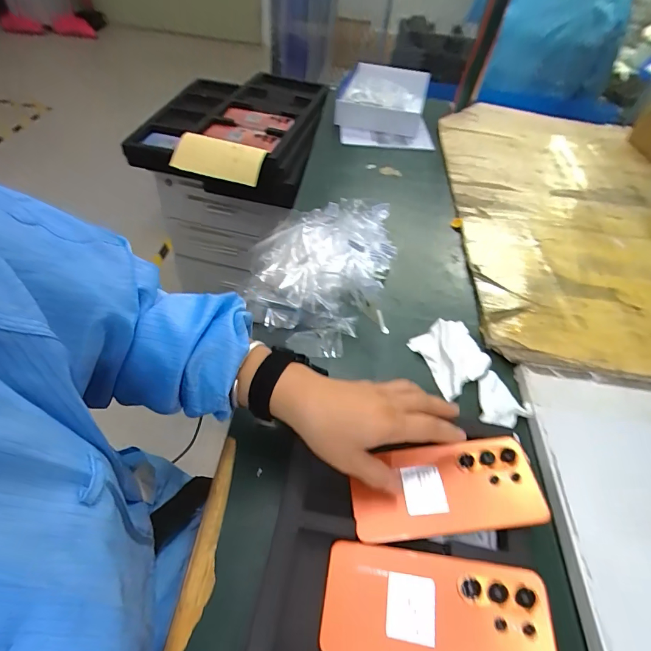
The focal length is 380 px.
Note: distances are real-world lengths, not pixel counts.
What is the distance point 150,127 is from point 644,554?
3.177ft

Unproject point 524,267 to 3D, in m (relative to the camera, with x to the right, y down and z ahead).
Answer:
(0.306, -0.089, 0.587)

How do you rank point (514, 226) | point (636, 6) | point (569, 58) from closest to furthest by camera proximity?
point (514, 226)
point (569, 58)
point (636, 6)

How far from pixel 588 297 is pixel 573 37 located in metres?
0.715

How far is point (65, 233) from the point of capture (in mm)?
266

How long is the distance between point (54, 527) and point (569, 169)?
3.039ft

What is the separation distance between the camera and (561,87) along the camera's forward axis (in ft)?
2.870

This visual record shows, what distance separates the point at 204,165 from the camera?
2.171 ft

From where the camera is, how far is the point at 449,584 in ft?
1.003

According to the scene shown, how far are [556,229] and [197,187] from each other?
72.7 centimetres

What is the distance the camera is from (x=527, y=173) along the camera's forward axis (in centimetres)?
74.5

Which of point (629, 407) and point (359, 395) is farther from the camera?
point (629, 407)

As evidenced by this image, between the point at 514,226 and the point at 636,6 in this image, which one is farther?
the point at 636,6

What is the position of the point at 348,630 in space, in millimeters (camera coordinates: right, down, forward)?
(18, 235, 293)

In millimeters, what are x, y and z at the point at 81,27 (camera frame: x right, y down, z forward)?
(-916, -1117, 1431)

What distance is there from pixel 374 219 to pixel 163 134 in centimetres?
52.0

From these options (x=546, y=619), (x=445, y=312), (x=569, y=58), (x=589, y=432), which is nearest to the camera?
(x=546, y=619)

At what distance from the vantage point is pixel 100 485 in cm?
21.6

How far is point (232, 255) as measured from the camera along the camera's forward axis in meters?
1.020

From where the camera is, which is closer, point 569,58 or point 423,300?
point 423,300

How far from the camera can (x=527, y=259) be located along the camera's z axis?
1.962 ft

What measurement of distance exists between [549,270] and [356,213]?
0.319 m

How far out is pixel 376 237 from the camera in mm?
523
